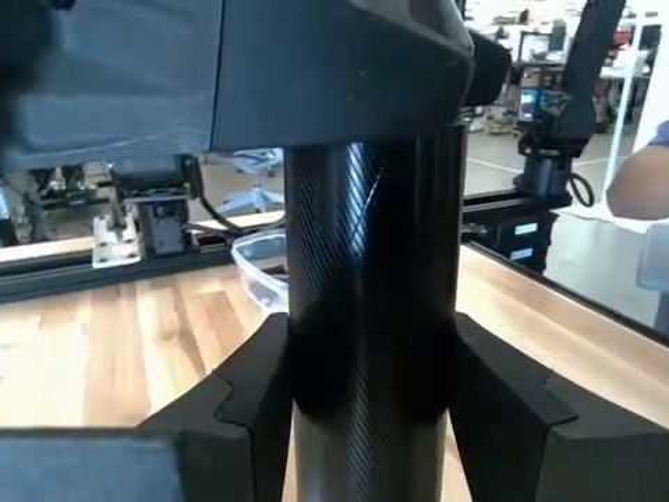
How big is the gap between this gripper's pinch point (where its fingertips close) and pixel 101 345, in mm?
359

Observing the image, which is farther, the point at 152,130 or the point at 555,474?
the point at 152,130

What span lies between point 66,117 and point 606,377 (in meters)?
0.398

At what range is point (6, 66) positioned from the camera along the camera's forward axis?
2.97 inches

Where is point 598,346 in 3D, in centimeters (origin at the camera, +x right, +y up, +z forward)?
(22.8, -8.3, 39.1)

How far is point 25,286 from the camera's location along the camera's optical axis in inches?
18.21

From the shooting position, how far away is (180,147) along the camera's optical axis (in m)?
0.078

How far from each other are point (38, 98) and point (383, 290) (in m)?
0.070

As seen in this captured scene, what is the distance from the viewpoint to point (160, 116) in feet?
0.253

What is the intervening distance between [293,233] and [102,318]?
0.411m

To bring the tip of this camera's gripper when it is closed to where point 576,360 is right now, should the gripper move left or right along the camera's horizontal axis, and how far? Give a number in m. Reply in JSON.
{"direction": "right", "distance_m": 0.190}

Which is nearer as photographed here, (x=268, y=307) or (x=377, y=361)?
(x=377, y=361)

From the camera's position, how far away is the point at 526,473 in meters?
0.064

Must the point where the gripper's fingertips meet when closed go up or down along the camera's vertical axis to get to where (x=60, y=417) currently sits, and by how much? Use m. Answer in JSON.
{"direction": "down", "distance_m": 0.097}

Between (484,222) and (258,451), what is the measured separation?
2.160 feet

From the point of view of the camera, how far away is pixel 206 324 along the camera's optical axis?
421mm

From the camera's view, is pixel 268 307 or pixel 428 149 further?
pixel 268 307

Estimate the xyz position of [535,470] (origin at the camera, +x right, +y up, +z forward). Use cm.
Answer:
(2.8, -3.0, 6.2)

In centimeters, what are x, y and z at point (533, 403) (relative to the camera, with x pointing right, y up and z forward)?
(2.8, -2.2, 6.4)

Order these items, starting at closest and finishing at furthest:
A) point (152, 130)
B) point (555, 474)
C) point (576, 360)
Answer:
point (555, 474), point (152, 130), point (576, 360)

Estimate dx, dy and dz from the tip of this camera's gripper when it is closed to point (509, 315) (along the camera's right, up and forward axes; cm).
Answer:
(16.0, -4.2, 32.5)

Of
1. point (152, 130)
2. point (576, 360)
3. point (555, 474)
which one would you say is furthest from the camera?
point (576, 360)

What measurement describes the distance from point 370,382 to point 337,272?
0.022 m

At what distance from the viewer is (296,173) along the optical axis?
0.085 m

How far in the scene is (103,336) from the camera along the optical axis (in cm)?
40.3

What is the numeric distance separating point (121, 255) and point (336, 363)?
0.491 m

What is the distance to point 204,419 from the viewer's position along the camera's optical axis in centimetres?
5.9
